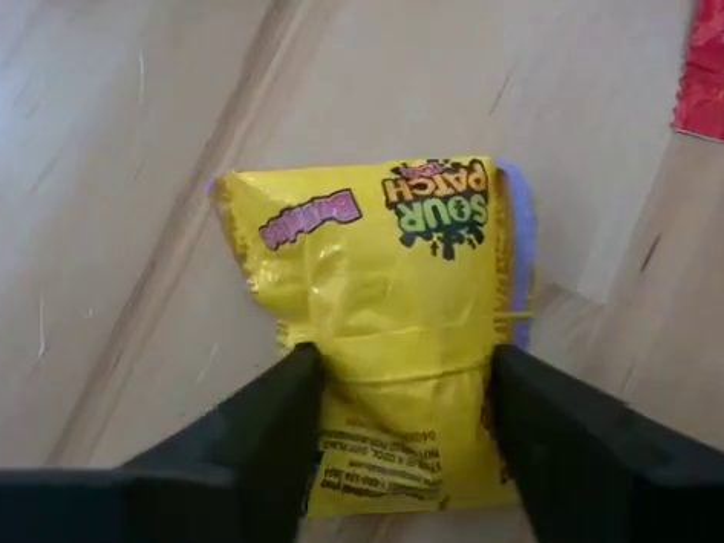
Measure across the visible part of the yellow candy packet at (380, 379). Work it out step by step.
Real size ≈ 6.9 cm
Opposite edges: (365, 165), (390, 513)
Apparent size = √((390 − 365)² + (513 − 165)²) = 349 px
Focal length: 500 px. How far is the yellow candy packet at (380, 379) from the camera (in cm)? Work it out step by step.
Depth = focal length × real size / apparent size = 500 × 6.9 / 349 = 9.9 cm
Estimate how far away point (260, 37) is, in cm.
12.2
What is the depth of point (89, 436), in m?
0.111
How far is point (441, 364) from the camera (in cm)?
9.3
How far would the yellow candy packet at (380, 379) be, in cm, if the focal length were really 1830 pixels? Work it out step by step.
Depth = focal length × real size / apparent size = 1830 × 6.9 / 349 = 36.2 cm
